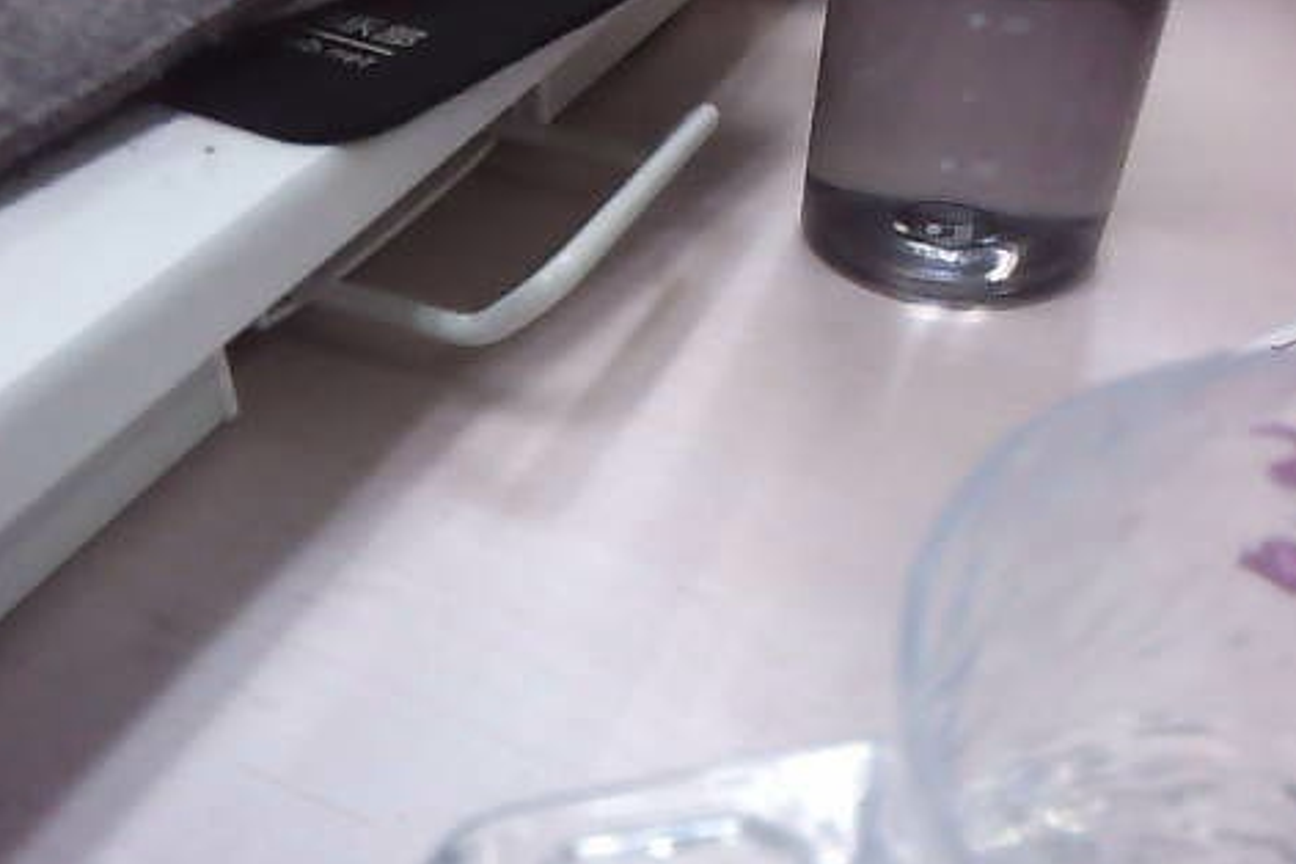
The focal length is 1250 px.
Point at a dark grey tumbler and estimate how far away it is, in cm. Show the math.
Pixel: (989, 42)
Endpoints: (822, 73), (1138, 112)
Span in pixels = √((1138 − 822)² + (112 − 73)²) = 318 px
Actual span ≈ 6.8 cm
Depth = focal length × actual span ÷ span in pixels = 1250 × 6.8 ÷ 318 = 26.7 cm
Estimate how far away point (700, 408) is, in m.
0.256
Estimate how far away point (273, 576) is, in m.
0.219
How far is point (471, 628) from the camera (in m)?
0.210
